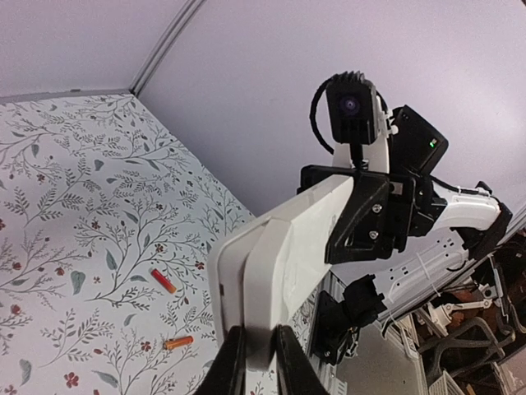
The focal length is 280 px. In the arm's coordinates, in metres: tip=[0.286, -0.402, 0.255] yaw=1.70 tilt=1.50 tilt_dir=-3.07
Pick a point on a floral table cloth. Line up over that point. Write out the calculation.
Floral table cloth: at (107, 201)
Spot straight below the gripper: (261, 338)
Offset right in the image ≈ -0.110 m
Offset up in the image ≈ 0.282 m
Image right, in the arm's axes = (cos(yaw), sin(yaw)) = (cos(1.70), sin(1.70)) = (-0.129, 0.992)
Image up, in the arm's axes = (-sin(yaw), cos(yaw)) = (-0.992, -0.129)
Move = offset right * image right + offset up * image up = -0.110 * (-0.129, 0.992) + 0.282 * (-0.992, -0.129) = (-0.266, -0.145) m
Target = tip + move = (0.286, -0.402) + (-0.266, -0.145) = (0.020, -0.547) m
Length of the move = sqrt((-0.266)^2 + (-0.145)^2) = 0.303 m
Lined up before moving (within 0.02 m)? 0.303 >= 0.02, so no
